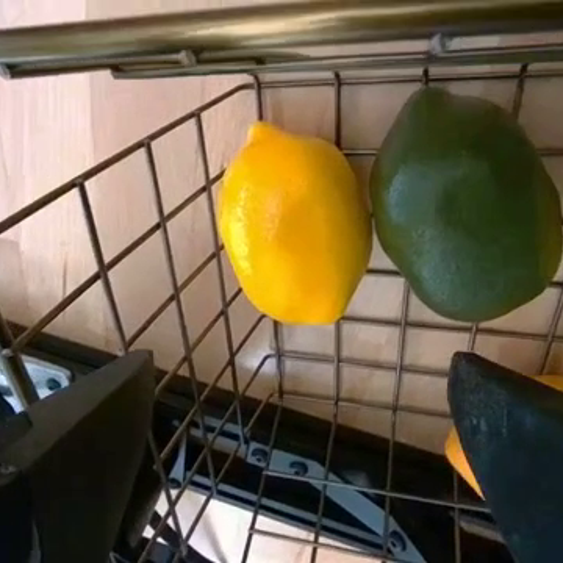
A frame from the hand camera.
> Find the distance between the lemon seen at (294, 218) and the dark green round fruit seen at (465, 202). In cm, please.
4.8 cm
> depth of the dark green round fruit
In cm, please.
13.7 cm
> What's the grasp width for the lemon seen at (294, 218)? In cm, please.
5.2 cm
